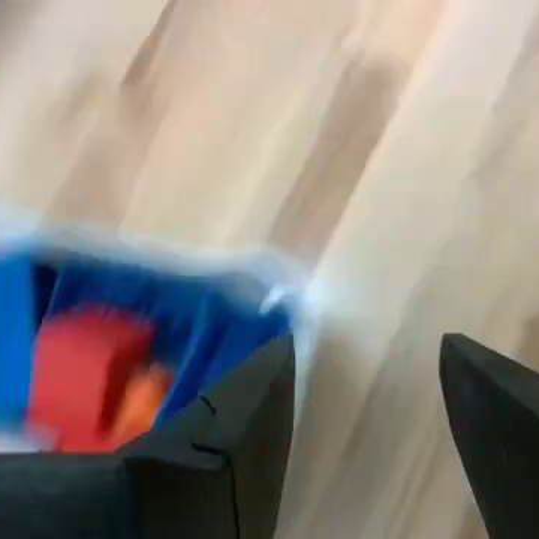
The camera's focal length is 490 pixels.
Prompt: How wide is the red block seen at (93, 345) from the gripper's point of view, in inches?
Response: I'd say 1.3 inches.

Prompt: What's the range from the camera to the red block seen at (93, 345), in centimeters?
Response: Somewhere near 17.6 centimeters.

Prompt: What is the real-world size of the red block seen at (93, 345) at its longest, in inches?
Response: Looks like 1.9 inches.

